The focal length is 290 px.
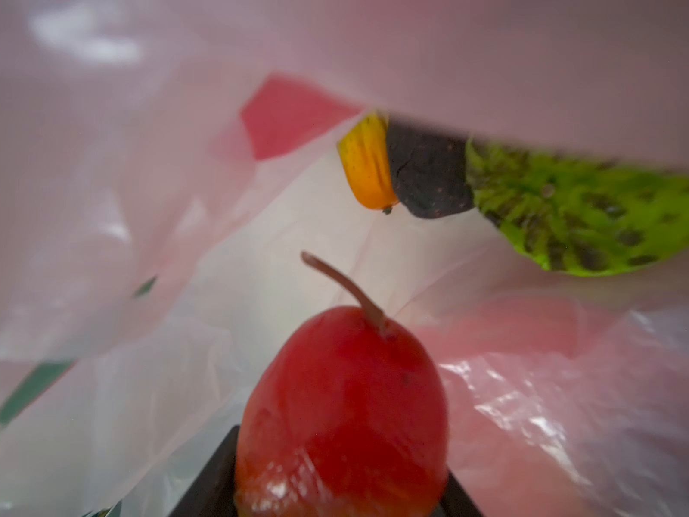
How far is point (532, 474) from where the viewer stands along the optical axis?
104mm

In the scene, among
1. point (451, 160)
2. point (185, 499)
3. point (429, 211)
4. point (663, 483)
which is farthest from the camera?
point (429, 211)

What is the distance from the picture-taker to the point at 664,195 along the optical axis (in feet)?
0.28

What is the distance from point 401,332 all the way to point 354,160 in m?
0.13

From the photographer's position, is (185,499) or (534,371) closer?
(185,499)

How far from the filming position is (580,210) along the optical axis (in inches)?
3.75

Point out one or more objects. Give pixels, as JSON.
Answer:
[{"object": "red fruit", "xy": [343, 403]}]

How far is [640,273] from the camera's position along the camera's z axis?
0.329 ft

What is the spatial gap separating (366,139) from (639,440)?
16.1 cm

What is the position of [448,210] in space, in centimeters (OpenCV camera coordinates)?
(5.3, -2.2, 15.4)

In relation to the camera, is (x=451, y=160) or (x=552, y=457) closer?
(x=552, y=457)

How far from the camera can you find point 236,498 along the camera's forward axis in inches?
2.52

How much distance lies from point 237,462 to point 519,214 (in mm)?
115

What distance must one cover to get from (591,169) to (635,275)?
0.04m

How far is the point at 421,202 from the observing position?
15.4cm

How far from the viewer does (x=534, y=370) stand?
0.359 feet

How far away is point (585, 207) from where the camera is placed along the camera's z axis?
9.4 centimetres

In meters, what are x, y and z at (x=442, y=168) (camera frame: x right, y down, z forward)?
(0.044, -0.038, 0.137)
